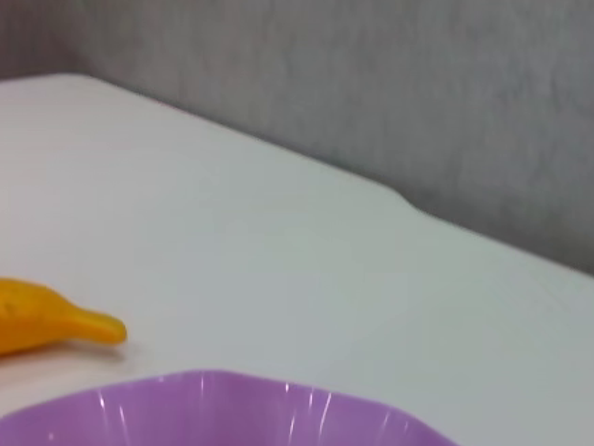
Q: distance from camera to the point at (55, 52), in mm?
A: I'd say 966 mm.
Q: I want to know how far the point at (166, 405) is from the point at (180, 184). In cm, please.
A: It comes to 36.0 cm.
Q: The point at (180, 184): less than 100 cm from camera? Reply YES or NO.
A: YES.
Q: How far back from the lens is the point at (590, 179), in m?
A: 0.577 m.
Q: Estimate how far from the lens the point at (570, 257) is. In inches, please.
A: Roughly 23.9 in from the viewpoint.
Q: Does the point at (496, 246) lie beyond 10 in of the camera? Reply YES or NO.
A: YES.
